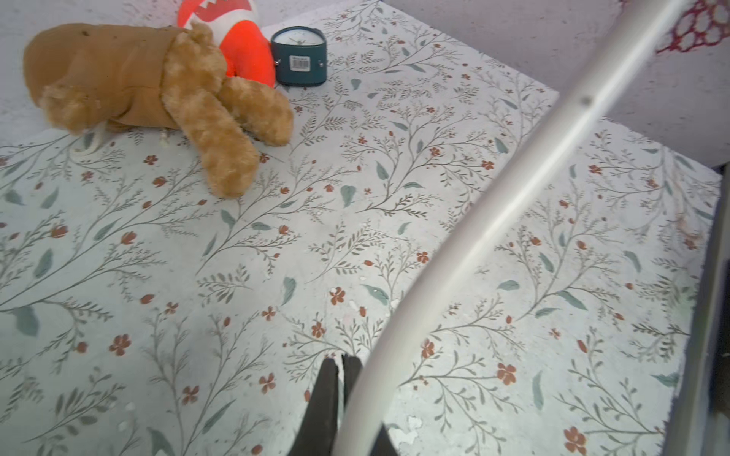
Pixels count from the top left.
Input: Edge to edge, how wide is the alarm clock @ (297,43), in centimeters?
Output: approx. 8.1 centimeters
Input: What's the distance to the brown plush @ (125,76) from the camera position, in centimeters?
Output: approx. 26.6 centimeters
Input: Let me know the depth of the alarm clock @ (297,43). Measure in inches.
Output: approx. 15.0 inches
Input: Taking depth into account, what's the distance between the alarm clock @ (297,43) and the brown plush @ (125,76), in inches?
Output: approx. 8.8 inches
